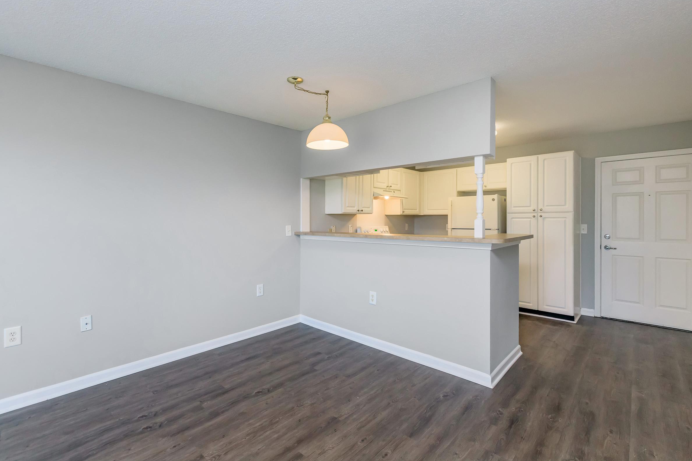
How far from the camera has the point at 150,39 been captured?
2.02 m

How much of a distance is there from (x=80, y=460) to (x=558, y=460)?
99.1 inches

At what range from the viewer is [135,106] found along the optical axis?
109 inches

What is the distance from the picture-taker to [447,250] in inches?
109

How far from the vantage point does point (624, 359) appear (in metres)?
2.99

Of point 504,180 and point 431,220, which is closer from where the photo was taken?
point 504,180

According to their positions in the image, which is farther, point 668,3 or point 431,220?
point 431,220

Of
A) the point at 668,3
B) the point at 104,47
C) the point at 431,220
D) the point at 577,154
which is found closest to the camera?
the point at 668,3

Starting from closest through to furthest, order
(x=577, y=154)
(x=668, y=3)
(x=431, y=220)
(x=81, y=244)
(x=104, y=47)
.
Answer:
1. (x=668, y=3)
2. (x=104, y=47)
3. (x=81, y=244)
4. (x=577, y=154)
5. (x=431, y=220)

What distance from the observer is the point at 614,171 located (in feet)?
13.4

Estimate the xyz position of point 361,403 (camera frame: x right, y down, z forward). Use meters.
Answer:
(0.11, 1.19, 2.31)

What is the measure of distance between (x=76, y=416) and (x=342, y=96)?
303cm

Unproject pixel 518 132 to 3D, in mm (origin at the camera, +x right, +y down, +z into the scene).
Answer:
(2099, -1197, 4082)

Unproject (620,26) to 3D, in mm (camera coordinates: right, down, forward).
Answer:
(1547, -1149, 1886)

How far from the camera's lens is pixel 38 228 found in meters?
2.33

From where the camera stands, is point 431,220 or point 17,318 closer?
point 17,318

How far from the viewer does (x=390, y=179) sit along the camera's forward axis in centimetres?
493

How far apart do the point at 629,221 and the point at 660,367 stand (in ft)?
6.22

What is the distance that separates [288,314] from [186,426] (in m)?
1.95

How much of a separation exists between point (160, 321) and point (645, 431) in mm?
3560

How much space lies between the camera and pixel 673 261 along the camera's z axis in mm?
3771

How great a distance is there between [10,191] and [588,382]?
4347 mm

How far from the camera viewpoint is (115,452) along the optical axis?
1.83m
